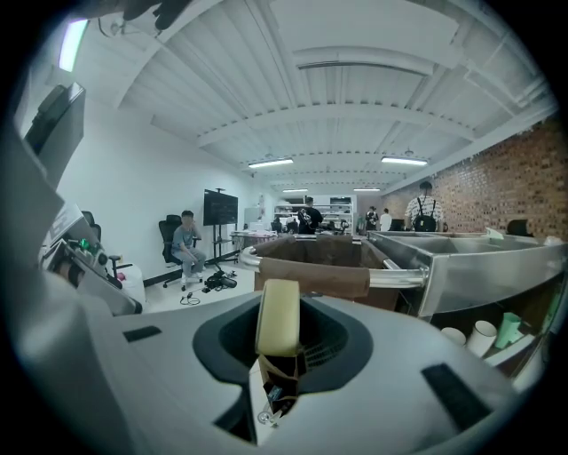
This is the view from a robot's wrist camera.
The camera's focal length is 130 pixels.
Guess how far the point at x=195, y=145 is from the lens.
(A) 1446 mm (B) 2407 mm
B
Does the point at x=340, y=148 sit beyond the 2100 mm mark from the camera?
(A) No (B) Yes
B
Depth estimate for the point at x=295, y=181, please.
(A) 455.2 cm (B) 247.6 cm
A
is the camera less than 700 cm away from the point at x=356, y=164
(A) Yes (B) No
A
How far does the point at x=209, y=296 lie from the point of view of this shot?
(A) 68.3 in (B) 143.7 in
A
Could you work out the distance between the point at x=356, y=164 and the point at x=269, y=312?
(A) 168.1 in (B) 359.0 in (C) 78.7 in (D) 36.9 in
A
